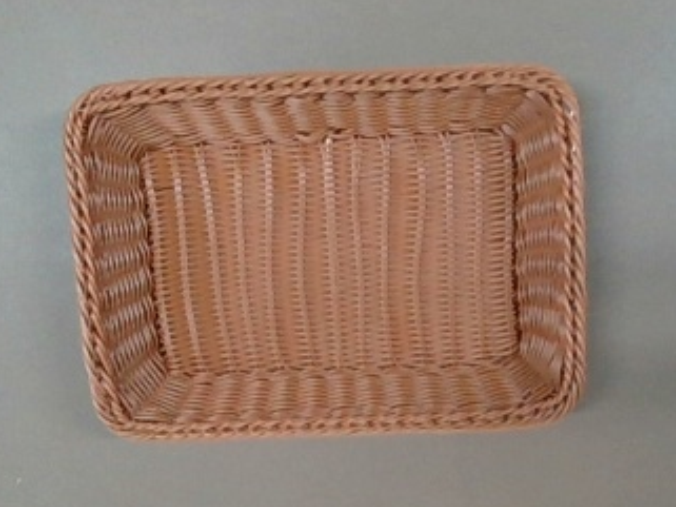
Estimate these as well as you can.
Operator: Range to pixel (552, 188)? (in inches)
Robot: The distance from the camera to pixel (552, 188) is 22.1 inches.
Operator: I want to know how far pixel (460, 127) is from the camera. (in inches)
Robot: Along the camera's viewing axis, pixel (460, 127) is 23.5 inches out.
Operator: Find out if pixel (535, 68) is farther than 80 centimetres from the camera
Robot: No.
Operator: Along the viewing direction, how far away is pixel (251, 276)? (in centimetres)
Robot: Along the camera's viewing axis, pixel (251, 276) is 61.9 centimetres out.
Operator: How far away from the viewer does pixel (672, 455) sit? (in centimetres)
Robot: In camera coordinates, pixel (672, 455) has a depth of 61.4 centimetres.
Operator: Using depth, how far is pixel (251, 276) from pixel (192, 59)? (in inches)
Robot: Straight-line distance, pixel (251, 276) to pixel (192, 59): 6.5 inches.
